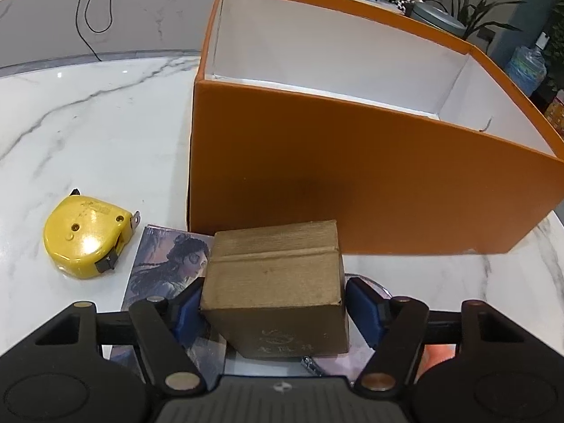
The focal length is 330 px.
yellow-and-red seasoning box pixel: not found
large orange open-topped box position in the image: [369, 192]
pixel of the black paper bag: not found
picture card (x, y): [167, 260]
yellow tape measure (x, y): [85, 236]
